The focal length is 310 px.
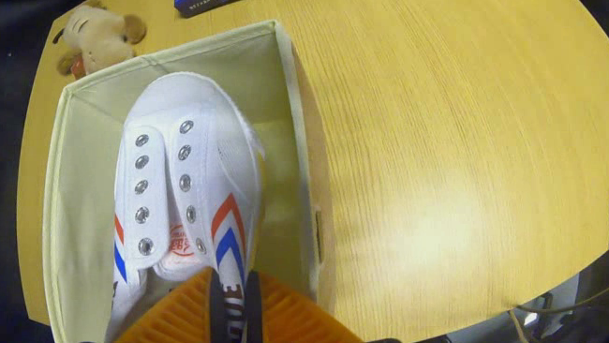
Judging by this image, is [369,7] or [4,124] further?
[4,124]

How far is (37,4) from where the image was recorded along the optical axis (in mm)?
465

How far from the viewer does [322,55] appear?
0.35m

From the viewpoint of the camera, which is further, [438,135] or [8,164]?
[8,164]

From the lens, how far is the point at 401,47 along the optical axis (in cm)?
34.2

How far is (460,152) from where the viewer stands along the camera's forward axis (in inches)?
11.92

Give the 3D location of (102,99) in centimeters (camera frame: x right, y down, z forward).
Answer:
(-16.6, -6.8, 20.9)

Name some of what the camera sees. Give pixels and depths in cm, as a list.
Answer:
- cream fabric storage box (73, 194): 19.0 cm
- small tan plush toy (100, 36): 35.8 cm

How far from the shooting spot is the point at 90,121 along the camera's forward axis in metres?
0.21

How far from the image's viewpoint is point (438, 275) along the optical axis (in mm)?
273

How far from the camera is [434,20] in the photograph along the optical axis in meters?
0.34

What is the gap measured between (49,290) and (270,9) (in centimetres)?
45.7

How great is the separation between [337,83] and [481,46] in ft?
0.70

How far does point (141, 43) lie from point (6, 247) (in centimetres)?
77.3

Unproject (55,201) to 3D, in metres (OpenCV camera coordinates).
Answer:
(-0.181, 0.031, 0.173)

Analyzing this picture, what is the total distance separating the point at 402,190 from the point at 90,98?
0.31m

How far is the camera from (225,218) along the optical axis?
0.13m

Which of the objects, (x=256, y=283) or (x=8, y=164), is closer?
(x=256, y=283)
